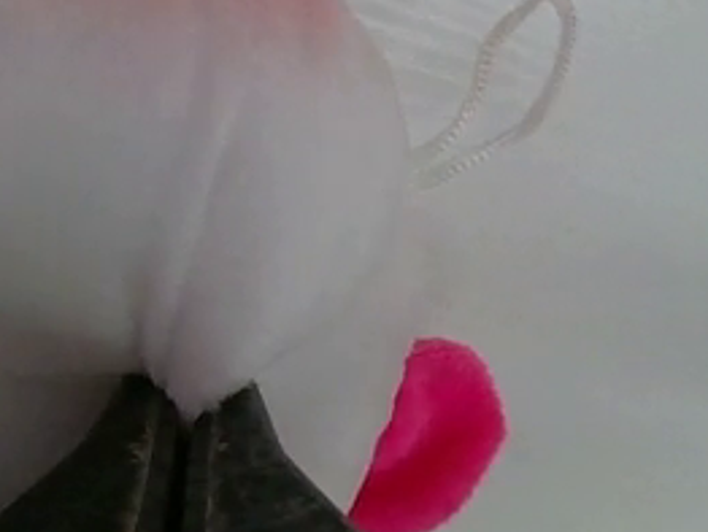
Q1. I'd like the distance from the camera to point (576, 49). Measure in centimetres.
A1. Approx. 20.7 cm.

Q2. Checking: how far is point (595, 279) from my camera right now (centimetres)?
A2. Approx. 23.6 cm.

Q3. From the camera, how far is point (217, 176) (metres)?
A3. Approx. 0.124 m.

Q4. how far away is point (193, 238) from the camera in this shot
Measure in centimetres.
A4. Approx. 12.4 cm.

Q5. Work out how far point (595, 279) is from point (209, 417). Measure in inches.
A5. Approx. 5.5 in.

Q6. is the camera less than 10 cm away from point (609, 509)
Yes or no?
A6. No.

